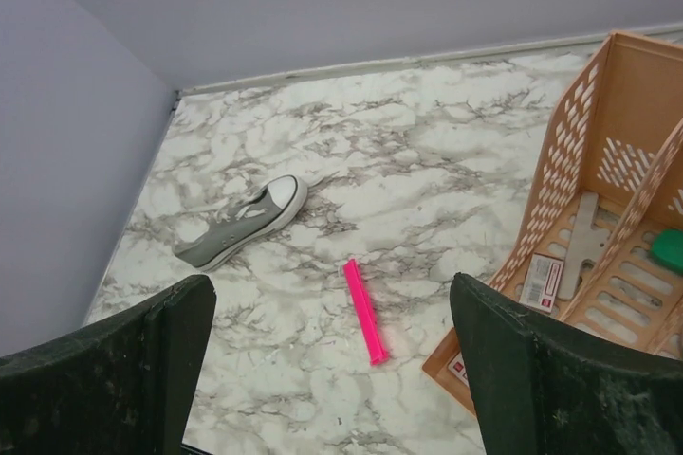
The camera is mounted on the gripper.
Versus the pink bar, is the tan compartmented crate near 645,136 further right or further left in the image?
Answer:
right
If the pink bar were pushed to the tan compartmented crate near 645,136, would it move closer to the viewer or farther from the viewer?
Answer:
closer
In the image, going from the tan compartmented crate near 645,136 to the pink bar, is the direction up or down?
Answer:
down
